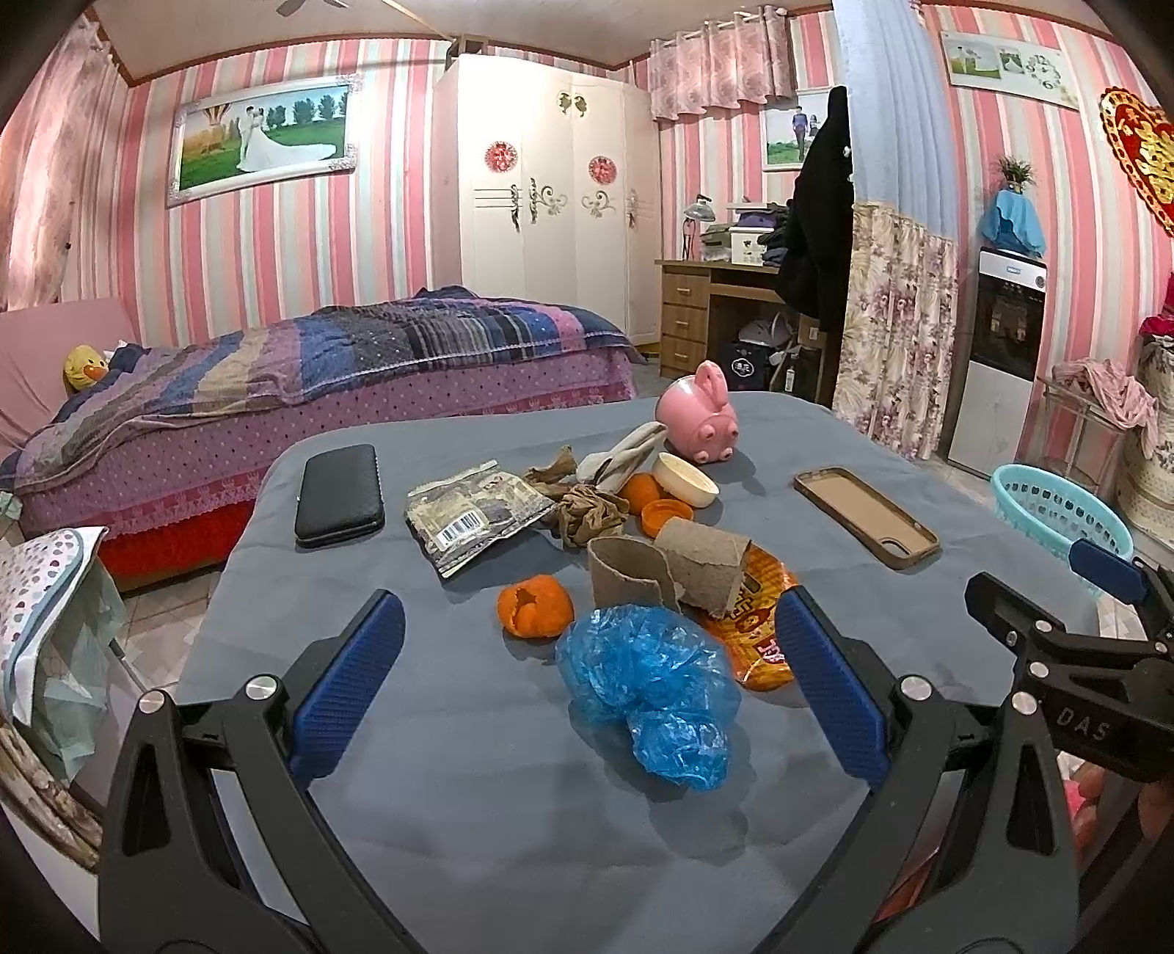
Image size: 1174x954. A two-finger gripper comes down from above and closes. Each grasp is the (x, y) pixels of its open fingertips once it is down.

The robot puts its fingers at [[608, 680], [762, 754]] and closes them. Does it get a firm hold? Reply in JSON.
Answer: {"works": false, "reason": "finger_hits_object"}

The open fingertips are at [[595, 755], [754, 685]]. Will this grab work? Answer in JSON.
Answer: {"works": true}

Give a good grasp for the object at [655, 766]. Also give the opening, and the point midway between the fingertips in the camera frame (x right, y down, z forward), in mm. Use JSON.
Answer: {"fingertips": [[615, 772], [736, 669]], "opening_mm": 81, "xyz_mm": [43, 112, 176]}

